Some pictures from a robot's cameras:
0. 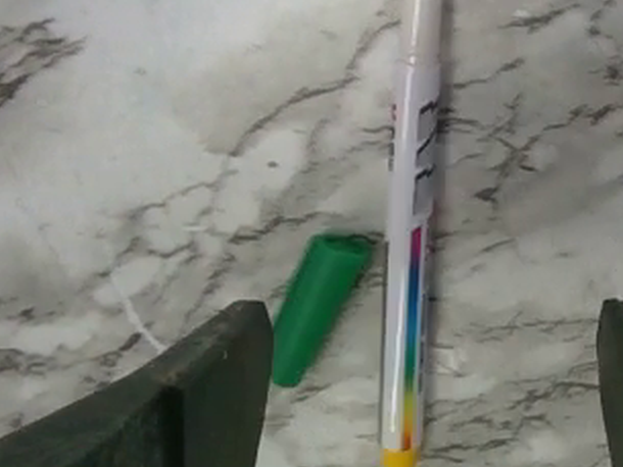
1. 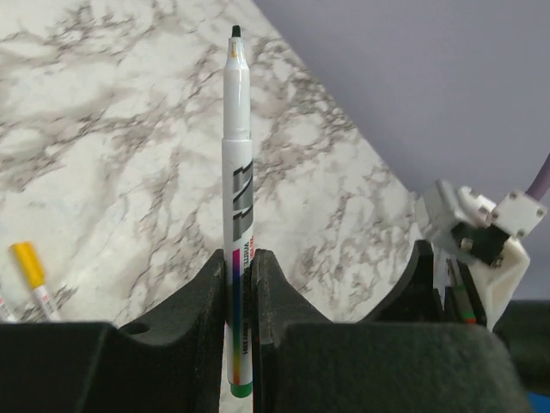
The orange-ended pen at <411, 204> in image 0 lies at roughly 0.20 metres from the camera.
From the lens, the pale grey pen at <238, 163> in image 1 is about 0.12 metres away.
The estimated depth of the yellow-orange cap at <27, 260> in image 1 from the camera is 0.29 metres.
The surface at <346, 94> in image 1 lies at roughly 0.72 metres from the camera.
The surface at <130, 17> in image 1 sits 0.48 metres from the camera.
